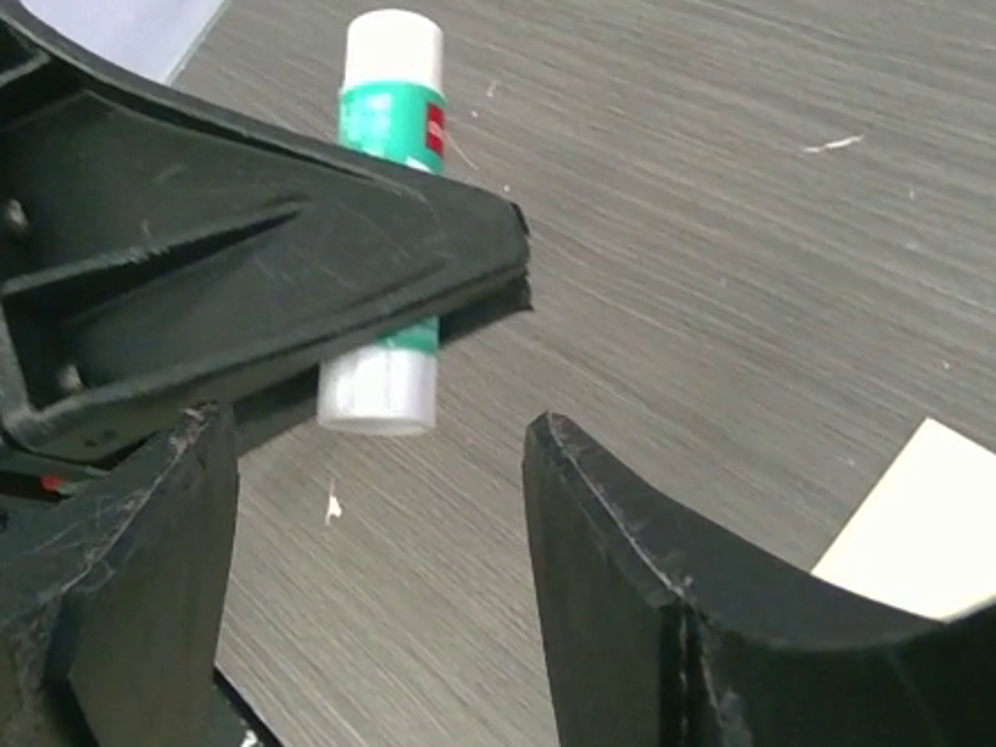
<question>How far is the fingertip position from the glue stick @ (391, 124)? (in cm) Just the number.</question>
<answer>5.3</answer>
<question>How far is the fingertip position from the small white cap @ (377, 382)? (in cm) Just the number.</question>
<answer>0.9</answer>
